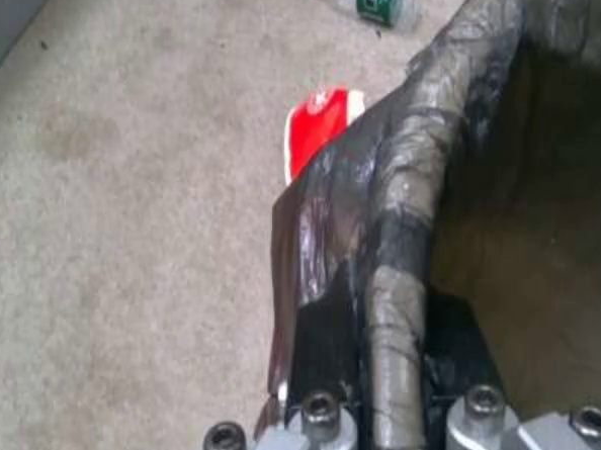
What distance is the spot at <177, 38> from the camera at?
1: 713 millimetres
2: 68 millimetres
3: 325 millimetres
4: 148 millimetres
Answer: 1
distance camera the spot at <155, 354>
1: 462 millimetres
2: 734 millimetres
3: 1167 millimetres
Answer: 1
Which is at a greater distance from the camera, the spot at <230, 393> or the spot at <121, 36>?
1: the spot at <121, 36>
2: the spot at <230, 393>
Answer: 1
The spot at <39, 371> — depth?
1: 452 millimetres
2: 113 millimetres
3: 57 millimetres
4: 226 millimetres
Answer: 1
